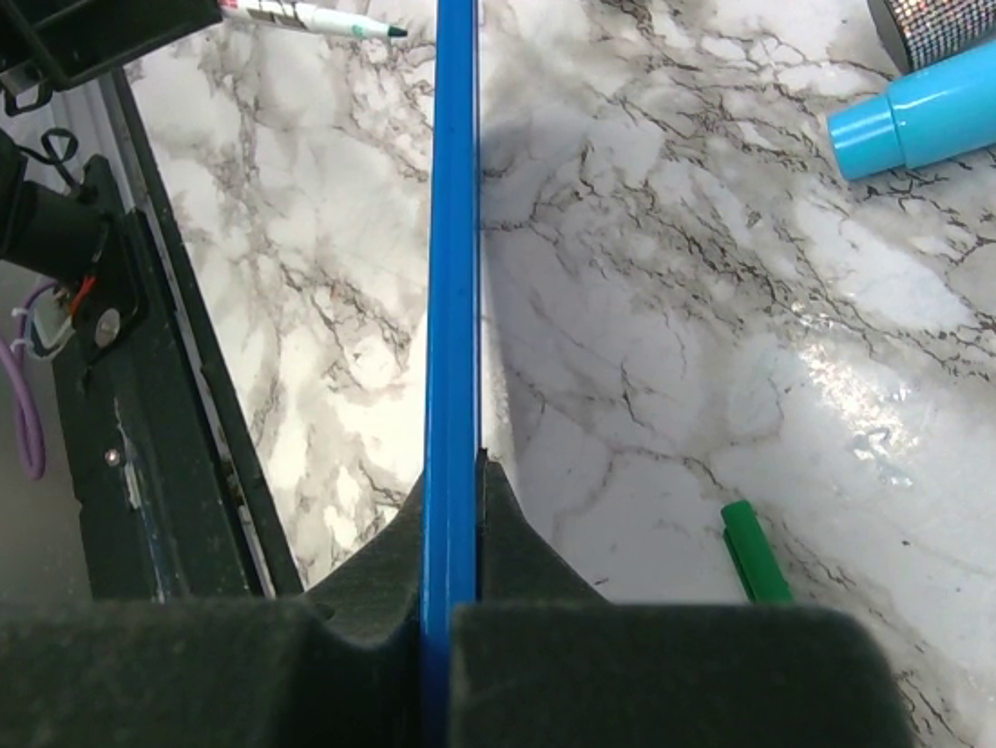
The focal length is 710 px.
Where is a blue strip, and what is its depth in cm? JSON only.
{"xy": [453, 261], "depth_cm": 9.1}
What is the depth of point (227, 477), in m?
0.412
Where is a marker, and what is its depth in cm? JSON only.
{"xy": [241, 8], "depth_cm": 26.4}
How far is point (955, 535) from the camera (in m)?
0.222
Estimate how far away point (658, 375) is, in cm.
28.9
